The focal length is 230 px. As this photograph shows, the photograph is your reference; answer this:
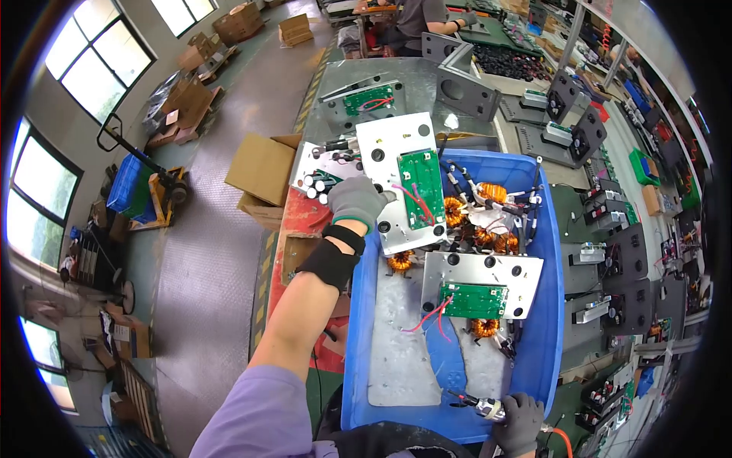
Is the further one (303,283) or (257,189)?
(257,189)

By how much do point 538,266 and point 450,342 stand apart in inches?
11.03

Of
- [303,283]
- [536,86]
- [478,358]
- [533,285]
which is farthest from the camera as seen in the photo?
[536,86]

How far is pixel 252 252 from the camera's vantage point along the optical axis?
158.9cm

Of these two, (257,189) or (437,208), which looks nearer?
(437,208)

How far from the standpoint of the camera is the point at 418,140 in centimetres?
42.2

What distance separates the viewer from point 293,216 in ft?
2.303

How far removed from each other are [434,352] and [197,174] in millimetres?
2592

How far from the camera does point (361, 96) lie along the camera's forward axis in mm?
646

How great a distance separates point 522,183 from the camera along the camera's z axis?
1.649 feet

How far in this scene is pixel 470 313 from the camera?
0.450m

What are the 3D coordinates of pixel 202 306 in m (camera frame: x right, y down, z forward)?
(-1.318, 0.685, 1.492)

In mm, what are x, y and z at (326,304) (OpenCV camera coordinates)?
(-49, 111, 302)

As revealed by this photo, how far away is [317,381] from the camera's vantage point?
48.8 cm

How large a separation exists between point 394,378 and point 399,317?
0.165 meters

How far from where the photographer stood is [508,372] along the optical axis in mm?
421

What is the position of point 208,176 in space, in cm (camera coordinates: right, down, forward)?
(-156.7, -47.5, 196.2)

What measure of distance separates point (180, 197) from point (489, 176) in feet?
8.563

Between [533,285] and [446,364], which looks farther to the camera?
[446,364]

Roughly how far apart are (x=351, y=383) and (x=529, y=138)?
0.910m

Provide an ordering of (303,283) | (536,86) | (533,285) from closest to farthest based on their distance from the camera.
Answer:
(303,283) → (533,285) → (536,86)

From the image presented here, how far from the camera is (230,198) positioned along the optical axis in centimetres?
181.2

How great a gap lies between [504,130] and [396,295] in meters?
0.693
